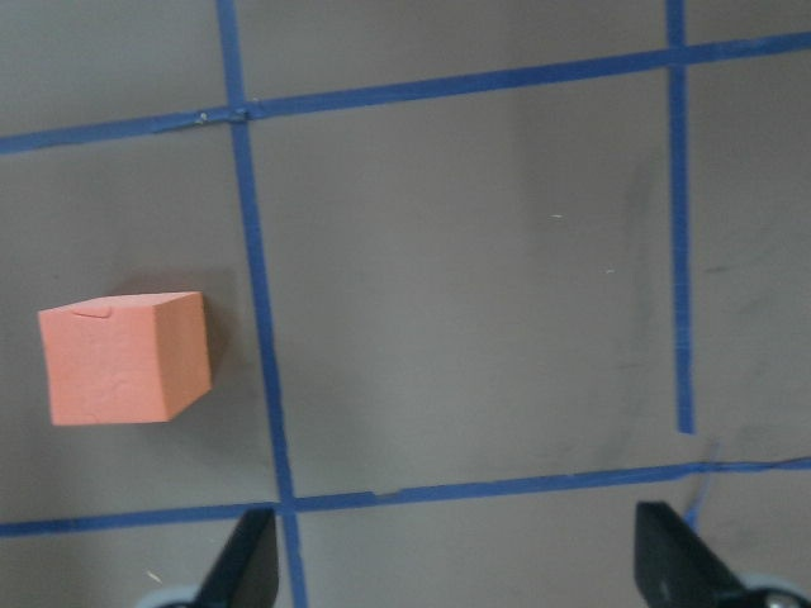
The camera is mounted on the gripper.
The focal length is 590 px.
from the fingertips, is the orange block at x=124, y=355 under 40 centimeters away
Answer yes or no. Yes.
